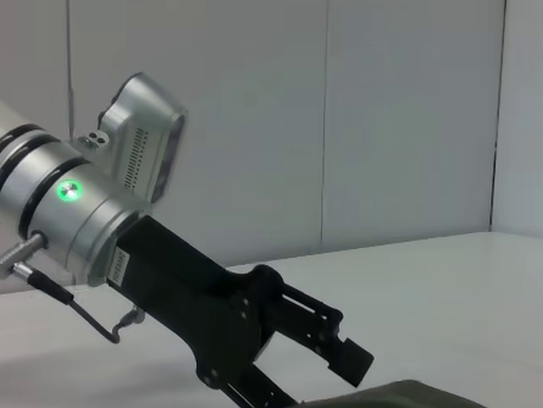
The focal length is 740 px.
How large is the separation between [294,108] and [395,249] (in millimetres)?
275

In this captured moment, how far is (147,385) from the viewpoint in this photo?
547 mm

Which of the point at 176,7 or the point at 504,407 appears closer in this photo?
the point at 504,407

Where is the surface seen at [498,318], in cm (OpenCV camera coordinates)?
(22.7, 11.4, 73.5)

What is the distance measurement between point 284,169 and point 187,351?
45.4cm

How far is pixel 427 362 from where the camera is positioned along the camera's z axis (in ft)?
1.948

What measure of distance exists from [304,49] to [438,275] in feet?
1.180

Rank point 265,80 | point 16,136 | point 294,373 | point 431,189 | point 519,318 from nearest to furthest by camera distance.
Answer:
point 16,136 < point 294,373 < point 519,318 < point 265,80 < point 431,189

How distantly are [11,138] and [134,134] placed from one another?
0.102 m

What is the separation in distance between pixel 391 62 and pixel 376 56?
3.2cm

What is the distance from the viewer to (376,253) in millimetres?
1086

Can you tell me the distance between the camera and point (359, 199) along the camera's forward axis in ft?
3.708

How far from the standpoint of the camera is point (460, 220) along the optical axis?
1275 mm

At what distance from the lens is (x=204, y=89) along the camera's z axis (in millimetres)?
938

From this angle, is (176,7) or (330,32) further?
(330,32)

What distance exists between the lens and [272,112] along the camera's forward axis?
1008 millimetres

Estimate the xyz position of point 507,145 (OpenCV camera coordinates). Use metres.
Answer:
(0.409, -0.101, 1.278)

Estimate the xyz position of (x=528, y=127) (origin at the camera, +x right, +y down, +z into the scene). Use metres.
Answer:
(0.434, -0.129, 1.242)

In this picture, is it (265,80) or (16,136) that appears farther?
(265,80)

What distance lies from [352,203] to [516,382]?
0.591m

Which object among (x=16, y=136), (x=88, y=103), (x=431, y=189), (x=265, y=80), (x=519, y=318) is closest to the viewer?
(x=16, y=136)

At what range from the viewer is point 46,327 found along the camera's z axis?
0.694 metres

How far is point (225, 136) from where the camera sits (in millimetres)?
966
